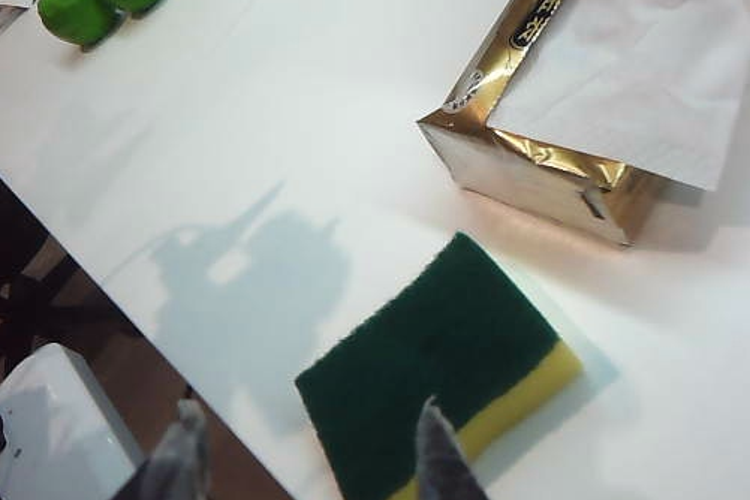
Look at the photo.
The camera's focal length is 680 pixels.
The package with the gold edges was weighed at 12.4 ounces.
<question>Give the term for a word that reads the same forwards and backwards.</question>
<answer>A palindrome</answer>
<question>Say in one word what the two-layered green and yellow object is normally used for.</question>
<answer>Cleaning</answer>
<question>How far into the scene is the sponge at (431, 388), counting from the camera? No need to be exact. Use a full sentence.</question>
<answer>The distance between the lens and the sponge at (431, 388) is 264 mm.</answer>
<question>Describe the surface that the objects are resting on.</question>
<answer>A white tabletop</answer>
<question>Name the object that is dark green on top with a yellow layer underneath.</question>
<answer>A scouring sponge</answer>
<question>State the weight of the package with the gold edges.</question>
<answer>The package with the gold edges weighs 12.4 ounces.</answer>
